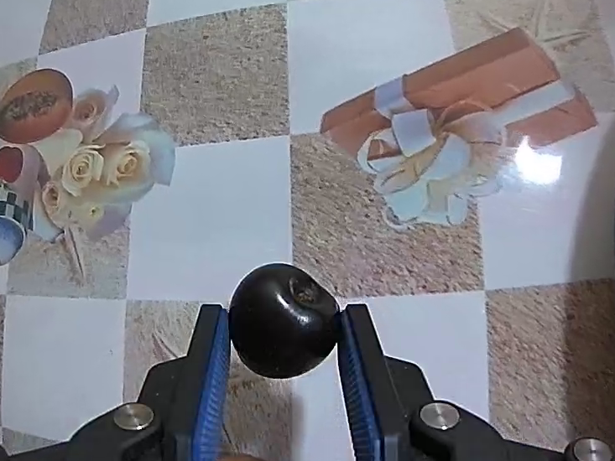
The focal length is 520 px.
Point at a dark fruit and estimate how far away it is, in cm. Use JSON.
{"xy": [282, 317], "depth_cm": 11.2}
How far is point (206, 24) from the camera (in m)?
0.218
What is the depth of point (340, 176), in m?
0.185
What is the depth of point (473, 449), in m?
0.068
